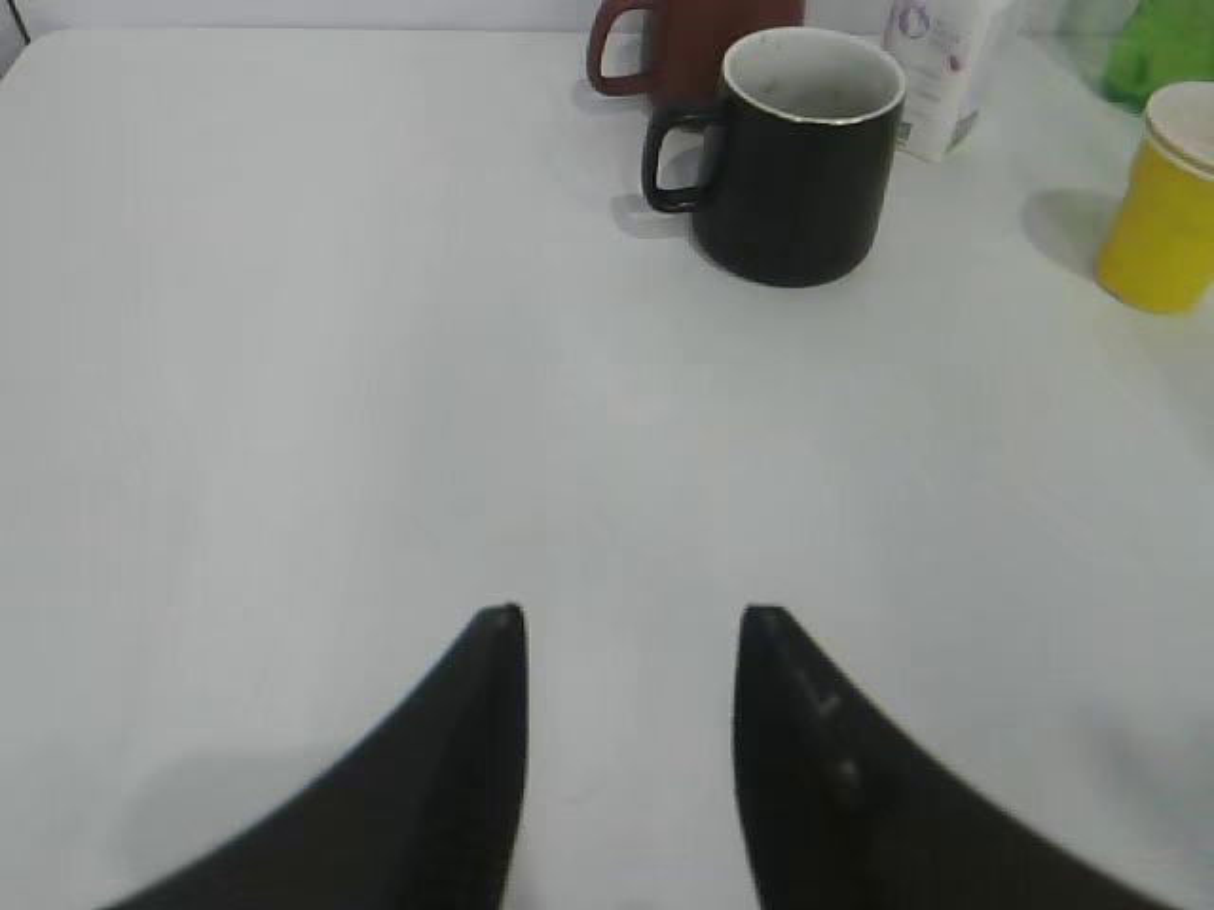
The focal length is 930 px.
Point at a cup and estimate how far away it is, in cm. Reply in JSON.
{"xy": [786, 200], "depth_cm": 40.7}
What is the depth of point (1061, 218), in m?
0.485
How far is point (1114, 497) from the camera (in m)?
0.362
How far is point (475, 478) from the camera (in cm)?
35.6
